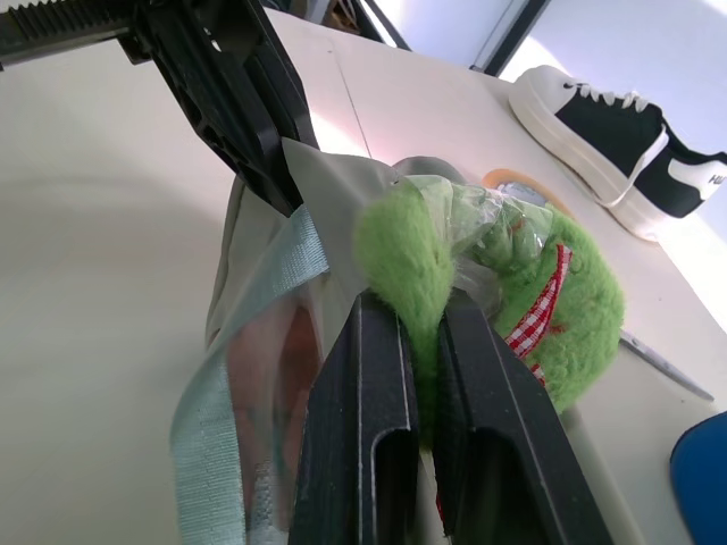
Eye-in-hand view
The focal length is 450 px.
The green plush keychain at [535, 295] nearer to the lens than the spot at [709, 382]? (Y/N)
Y
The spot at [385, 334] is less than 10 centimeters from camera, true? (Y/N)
Y
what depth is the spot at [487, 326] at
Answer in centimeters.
7.4 centimeters
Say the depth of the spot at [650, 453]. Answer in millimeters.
327 millimeters
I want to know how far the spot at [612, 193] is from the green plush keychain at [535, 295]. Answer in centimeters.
50.5 centimeters
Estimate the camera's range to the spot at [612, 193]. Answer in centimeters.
51.9 centimeters
